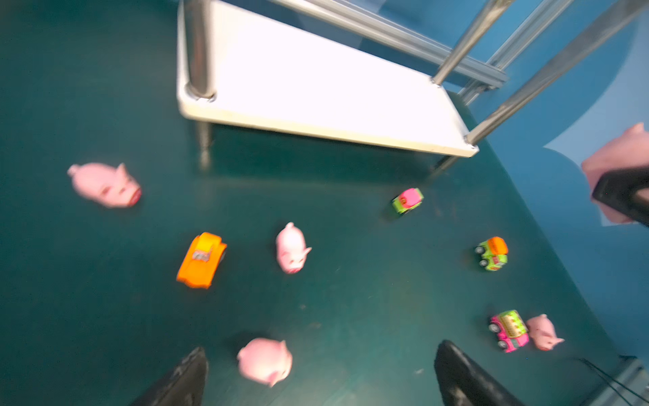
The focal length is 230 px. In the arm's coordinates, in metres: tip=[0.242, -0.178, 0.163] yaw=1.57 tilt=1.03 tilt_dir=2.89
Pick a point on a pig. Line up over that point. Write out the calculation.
Pig: at (104, 183)
Where the gripper would land: (259, 362)
Gap right in the picture ~ -0.154 m
Gap up in the picture ~ 0.131 m
Picture right, in the arm's axes = (cos(yaw), sin(yaw)) = (cos(1.57), sin(1.57)) = (0.001, 1.000)
Picture up, in the arm's axes = (-sin(yaw), cos(yaw)) = (-1.000, 0.001)
Move = gap right * picture right + gap up * picture up = -0.154 * (0.001, 1.000) + 0.131 * (-1.000, 0.001) = (-0.131, -0.154) m
Goal = tip + move = (0.242, -0.178) + (-0.131, -0.154) = (0.111, -0.332) m
Distance to move = sqrt((-0.131)**2 + (-0.154)**2) = 0.202 m
Lined up before the move (within 0.02 m)? 0.202 >= 0.02, so no
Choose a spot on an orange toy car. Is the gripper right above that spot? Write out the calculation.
Orange toy car: at (203, 257)
Where the gripper would land: (259, 362)
Gap right in the picture ~ -0.060 m
Gap up in the picture ~ 0.077 m
Picture right, in the arm's axes = (cos(yaw), sin(yaw)) = (cos(1.57), sin(1.57)) = (0.001, 1.000)
Picture up, in the arm's axes = (-sin(yaw), cos(yaw)) = (-1.000, 0.001)
Move = gap right * picture right + gap up * picture up = -0.060 * (0.001, 1.000) + 0.077 * (-1.000, 0.001) = (-0.077, -0.060) m
Goal = tip + move = (0.242, -0.178) + (-0.077, -0.060) = (0.165, -0.238) m
Distance to move = sqrt((-0.077)**2 + (-0.060)**2) = 0.098 m
Lined up (within 0.02 m)? 0.098 >= 0.02, so no
